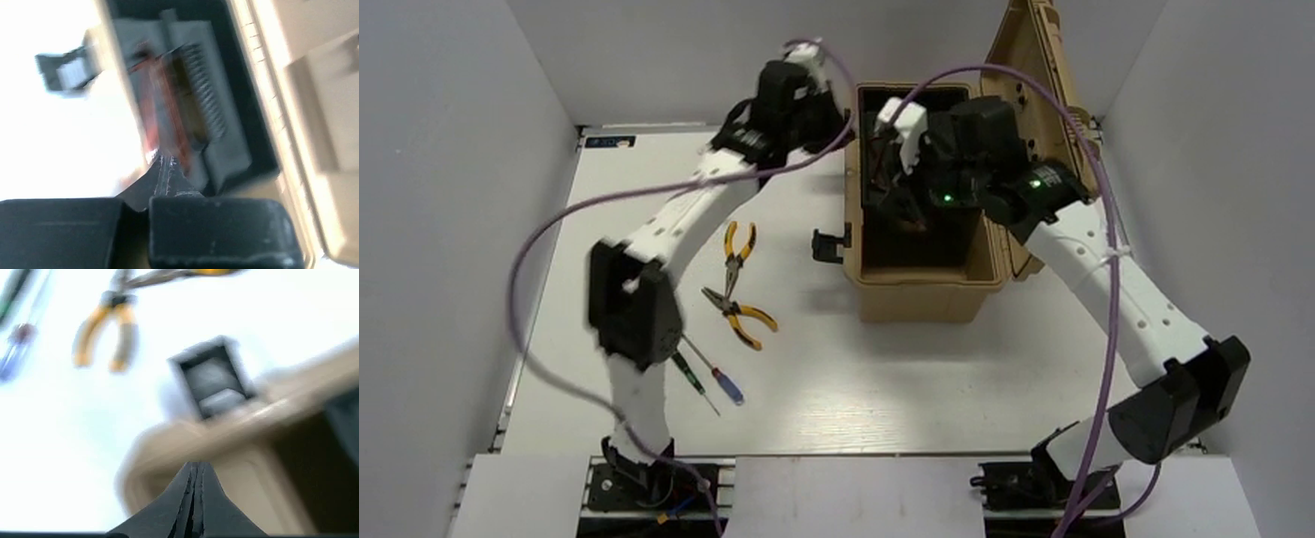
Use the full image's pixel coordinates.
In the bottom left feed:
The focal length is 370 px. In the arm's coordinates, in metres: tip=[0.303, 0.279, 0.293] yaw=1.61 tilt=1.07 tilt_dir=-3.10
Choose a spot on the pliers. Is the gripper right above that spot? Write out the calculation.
Pliers: pixel (115, 298)
Spot straight below the gripper: (208, 487)
Error right in the picture: about -0.118 m
Error up in the picture: about 0.230 m
Picture right, in the arm's axes = (cos(yaw), sin(yaw)) = (cos(1.61), sin(1.61)) = (-0.039, 0.999)
Picture up, in the arm's axes = (-sin(yaw), cos(yaw)) = (-0.999, -0.039)
Move = error right * picture right + error up * picture up = -0.118 * (-0.039, 0.999) + 0.230 * (-0.999, -0.039) = (-0.225, -0.127) m
Target = tip + move = (0.303, 0.279) + (-0.225, -0.127) = (0.078, 0.152) m
Length of the move = sqrt((-0.225)^2 + (-0.127)^2) = 0.258 m
Lined up (within 0.02 m)? 0.258 >= 0.02, so no
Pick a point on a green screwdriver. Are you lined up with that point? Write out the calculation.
Green screwdriver: pixel (8, 298)
Spot straight below the gripper: (208, 487)
Error right in the picture: about -0.254 m
Error up in the picture: about 0.232 m
Picture right, in the arm's axes = (cos(yaw), sin(yaw)) = (cos(1.61), sin(1.61)) = (-0.039, 0.999)
Picture up, in the arm's axes = (-sin(yaw), cos(yaw)) = (-0.999, -0.039)
Move = error right * picture right + error up * picture up = -0.254 * (-0.039, 0.999) + 0.232 * (-0.999, -0.039) = (-0.222, -0.263) m
Target = tip + move = (0.303, 0.279) + (-0.222, -0.263) = (0.081, 0.016) m
Length of the move = sqrt((-0.222)^2 + (-0.263)^2) = 0.344 m
Lined up (within 0.02 m)? 0.344 >= 0.02, so no
